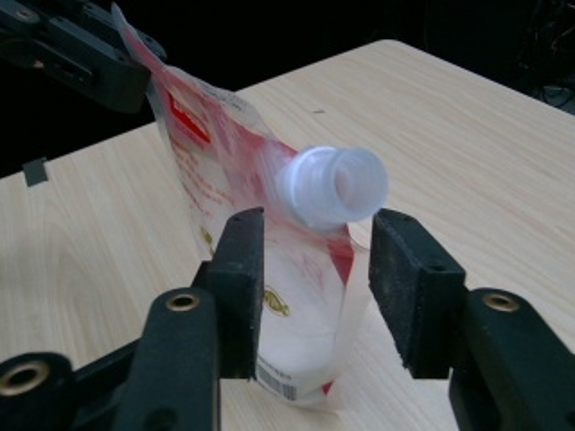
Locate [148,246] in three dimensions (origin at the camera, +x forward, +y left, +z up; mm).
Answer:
(334, 120, -27)

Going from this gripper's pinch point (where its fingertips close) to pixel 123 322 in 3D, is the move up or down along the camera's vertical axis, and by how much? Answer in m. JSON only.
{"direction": "down", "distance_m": 0.070}

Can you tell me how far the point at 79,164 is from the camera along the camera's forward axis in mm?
424

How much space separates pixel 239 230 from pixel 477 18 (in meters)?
1.53

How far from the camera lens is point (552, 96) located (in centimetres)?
156.4

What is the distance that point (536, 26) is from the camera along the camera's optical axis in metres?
1.42

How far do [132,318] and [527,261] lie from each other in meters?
0.30

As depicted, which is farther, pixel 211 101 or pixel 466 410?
pixel 211 101

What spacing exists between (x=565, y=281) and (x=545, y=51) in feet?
5.34

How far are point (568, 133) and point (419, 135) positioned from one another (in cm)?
15.3

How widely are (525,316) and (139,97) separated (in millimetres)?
159

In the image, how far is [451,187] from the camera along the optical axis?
363 millimetres

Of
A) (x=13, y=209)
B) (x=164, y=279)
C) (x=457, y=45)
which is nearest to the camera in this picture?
(x=164, y=279)

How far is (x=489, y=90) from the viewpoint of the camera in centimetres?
47.6

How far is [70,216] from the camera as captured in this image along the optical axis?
1.206 ft

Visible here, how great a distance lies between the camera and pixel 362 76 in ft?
1.70

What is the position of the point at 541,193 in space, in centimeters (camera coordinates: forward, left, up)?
(35.2, -23.0, 2.0)

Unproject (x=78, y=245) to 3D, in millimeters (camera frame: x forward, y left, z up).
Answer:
(341, 185, -26)

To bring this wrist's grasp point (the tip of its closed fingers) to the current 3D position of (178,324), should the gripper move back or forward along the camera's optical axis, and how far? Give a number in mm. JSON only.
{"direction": "back", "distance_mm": 50}

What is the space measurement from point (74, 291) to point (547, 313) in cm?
35.2

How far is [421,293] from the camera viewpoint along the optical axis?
0.238 ft

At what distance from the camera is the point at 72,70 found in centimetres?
15.6

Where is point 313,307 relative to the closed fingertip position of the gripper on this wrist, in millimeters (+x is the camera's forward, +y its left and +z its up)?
(45, -2, -29)

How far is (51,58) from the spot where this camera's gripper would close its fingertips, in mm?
129

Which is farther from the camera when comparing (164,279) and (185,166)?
(164,279)

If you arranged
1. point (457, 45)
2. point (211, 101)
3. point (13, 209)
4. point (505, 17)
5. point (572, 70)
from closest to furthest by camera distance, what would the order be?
point (211, 101) → point (13, 209) → point (505, 17) → point (457, 45) → point (572, 70)

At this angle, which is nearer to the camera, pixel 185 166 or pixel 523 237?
pixel 185 166
